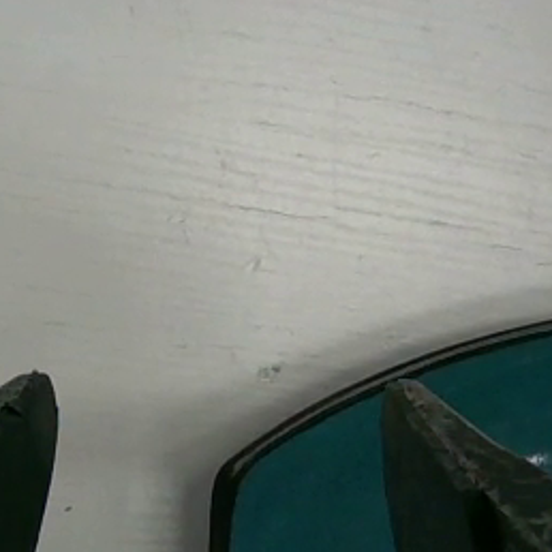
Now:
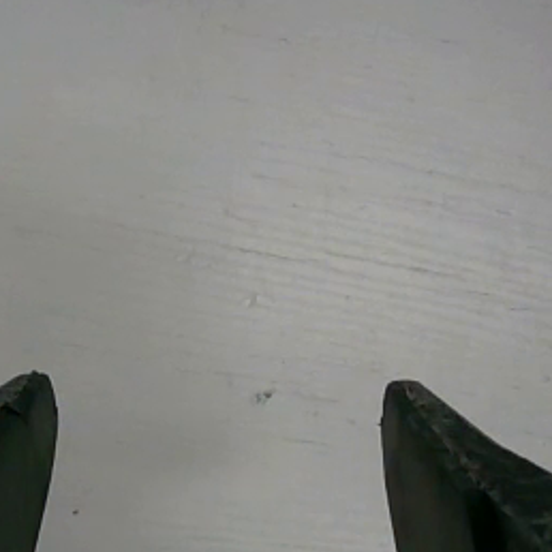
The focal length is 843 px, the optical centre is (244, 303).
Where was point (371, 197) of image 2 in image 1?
[384, 143]
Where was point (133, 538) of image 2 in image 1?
[133, 532]
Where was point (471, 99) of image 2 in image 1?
[493, 28]
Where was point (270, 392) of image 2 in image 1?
[278, 366]
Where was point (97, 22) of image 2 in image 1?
out of view
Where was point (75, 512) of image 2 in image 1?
[68, 508]
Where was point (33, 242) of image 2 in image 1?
[4, 207]
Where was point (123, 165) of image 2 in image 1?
[103, 114]
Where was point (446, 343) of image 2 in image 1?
[468, 303]
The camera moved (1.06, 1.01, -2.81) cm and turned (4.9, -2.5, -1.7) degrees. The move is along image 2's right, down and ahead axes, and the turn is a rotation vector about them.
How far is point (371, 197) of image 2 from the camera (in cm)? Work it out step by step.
In image 1: (384, 143)
Lens distortion: small
With the camera's turn undone = (384, 143) rotated by (-4.9, 2.5, 1.7) degrees = (424, 220)
Disparity in x = 424 - 371 = 53 px
Pixels from centre = 424 - 244 = 180 px
Depth = (focal length * move right - pixels from centre * move ahead) / disparity = (843 * 1.06 - 180 * (-2.81)) / 53 = (893.58 - (-505.8)) / 53 = 1399.38 / 53 = 26.4 cm
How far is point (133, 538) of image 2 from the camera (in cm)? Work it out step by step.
In image 1: (133, 532)
Lens distortion: small
With the camera's turn undone = (133, 532) rotated by (-4.9, 2.5, 1.7) degrees = (160, 607)
Disparity in y = 607 - 538 = 69 px
Pixels from centre = 607 - 303 = 304 px
Depth = (focal length * move down - pixels from centre * move ahead) / disparity = (843 * 1.01 - 304 * (-2.81)) / 69 = (851.43 - (-854.24)) / 69 = 1705.67 / 69 = 24.7 cm
